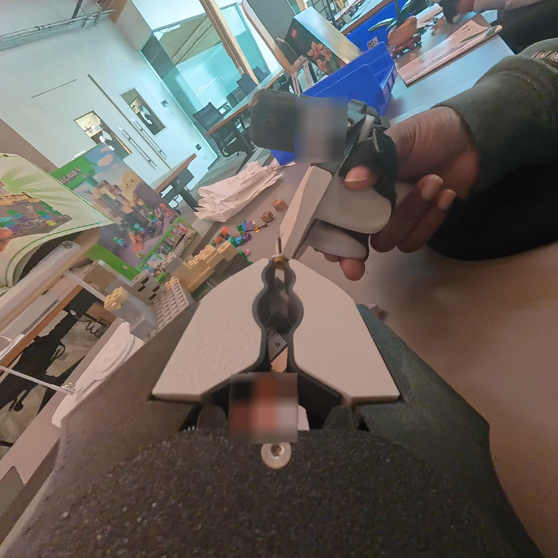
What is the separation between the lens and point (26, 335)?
1.223m

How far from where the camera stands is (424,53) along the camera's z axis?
2.215 ft

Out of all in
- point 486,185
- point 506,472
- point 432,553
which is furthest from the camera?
point 486,185

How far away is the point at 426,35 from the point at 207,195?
863 millimetres

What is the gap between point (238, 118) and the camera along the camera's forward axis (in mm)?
3402

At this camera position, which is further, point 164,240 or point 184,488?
point 164,240

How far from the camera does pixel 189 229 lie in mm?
652

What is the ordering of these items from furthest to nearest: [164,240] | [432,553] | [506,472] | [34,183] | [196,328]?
[164,240] → [34,183] → [506,472] → [196,328] → [432,553]

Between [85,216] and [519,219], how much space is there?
0.527 metres

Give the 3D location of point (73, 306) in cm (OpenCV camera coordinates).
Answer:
(-114.5, 15.3, 139.5)

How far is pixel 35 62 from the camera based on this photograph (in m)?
3.731

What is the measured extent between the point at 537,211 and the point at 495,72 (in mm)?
110

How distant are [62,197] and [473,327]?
54.5cm

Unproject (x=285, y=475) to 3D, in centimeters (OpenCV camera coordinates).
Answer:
(0.1, 3.6, 4.6)

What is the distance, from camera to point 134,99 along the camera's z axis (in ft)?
15.872

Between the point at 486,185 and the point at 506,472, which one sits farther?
the point at 486,185

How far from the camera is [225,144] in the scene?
3387 millimetres

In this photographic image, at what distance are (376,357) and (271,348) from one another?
18.3cm

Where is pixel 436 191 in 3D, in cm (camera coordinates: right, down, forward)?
(10.5, -5.9, 16.6)

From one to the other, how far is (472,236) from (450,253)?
0.019m

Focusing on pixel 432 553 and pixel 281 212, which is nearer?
pixel 432 553

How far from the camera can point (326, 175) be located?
0.143 metres

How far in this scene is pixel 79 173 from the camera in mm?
487
